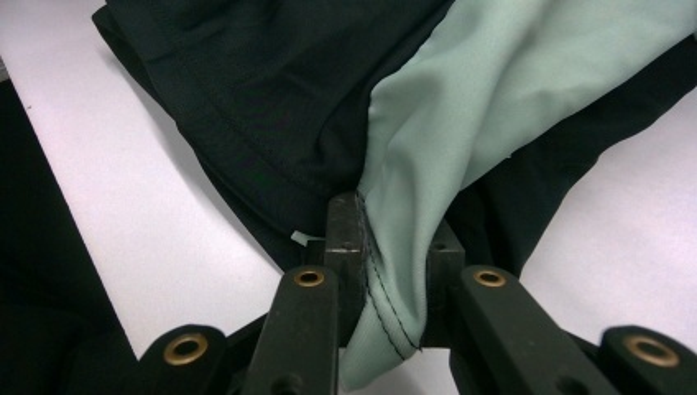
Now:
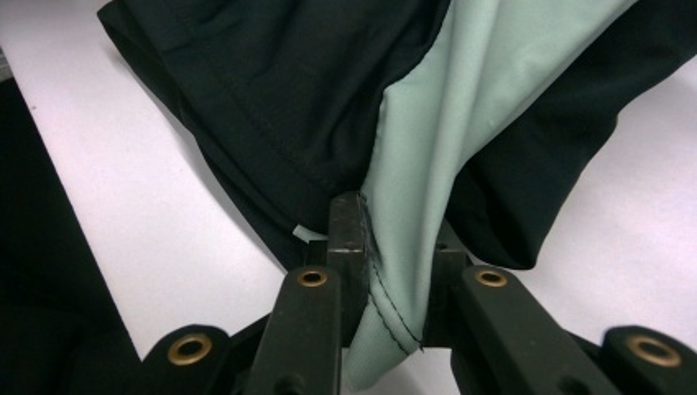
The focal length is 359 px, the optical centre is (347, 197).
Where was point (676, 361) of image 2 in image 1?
on the gripper
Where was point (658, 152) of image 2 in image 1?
[654, 148]
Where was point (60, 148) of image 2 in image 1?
[55, 148]
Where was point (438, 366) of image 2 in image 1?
[436, 365]
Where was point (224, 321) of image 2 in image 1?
[220, 321]
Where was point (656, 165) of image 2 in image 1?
[652, 161]
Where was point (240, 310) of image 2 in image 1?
[237, 308]
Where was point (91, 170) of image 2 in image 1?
[87, 169]
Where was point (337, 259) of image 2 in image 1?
[335, 259]
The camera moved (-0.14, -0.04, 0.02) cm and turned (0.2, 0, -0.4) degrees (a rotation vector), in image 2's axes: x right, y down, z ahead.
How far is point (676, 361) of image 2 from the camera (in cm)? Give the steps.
In image 1: it moves with the camera, so can't triangulate
Depth by eye ≈ 5.1 cm
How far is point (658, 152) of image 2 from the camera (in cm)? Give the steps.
In image 1: (654, 148)
Lens distortion: small
With the camera's turn undone = (654, 148) rotated by (-0.2, 0, 0.4) degrees = (654, 151)
Parallax in x = 654 - 658 = -4 px, too small to triangulate
Depth by eye ≈ 15.1 cm
